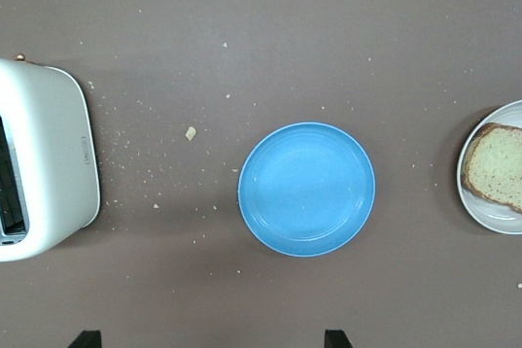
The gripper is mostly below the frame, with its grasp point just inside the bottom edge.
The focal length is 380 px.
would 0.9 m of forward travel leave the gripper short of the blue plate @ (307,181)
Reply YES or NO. NO
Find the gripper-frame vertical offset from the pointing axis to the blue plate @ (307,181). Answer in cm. The TCP, moving up or down in the tool frame to center on the blue plate @ (307,181), needs to go 4.9 cm up.
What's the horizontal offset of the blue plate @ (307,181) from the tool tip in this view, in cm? Looks like 11.3 cm to the right.
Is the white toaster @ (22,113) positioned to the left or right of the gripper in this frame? For the white toaster @ (22,113), it's left.
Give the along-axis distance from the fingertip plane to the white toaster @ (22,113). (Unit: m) 0.235 m or so.
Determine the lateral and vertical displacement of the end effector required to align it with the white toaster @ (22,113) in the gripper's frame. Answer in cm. It's 21.3 cm to the left and 12.8 cm up.
